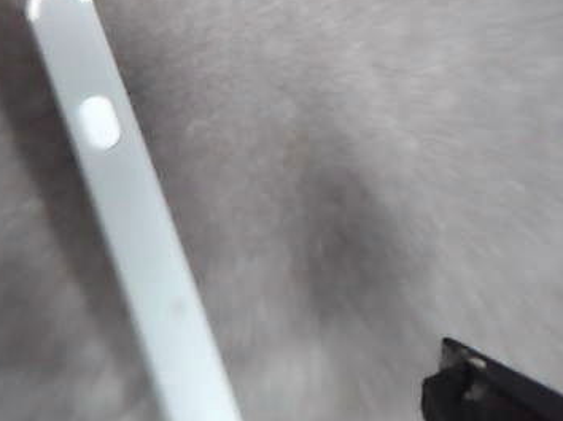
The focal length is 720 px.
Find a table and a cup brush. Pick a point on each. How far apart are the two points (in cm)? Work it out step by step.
Table: at (436, 154), depth ≈ 22.9 cm
Cup brush: at (132, 234), depth ≈ 19.8 cm
Offset across the image ≈ 9.7 cm
Depth offset = 22.9 - 19.8 = 3.1 cm
Distance = √(offset across the image² + depth offset²) = √(9.7² + 3.1²) = 10.2 cm
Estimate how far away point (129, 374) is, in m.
0.21
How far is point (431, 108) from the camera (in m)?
0.23
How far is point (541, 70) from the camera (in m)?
0.24
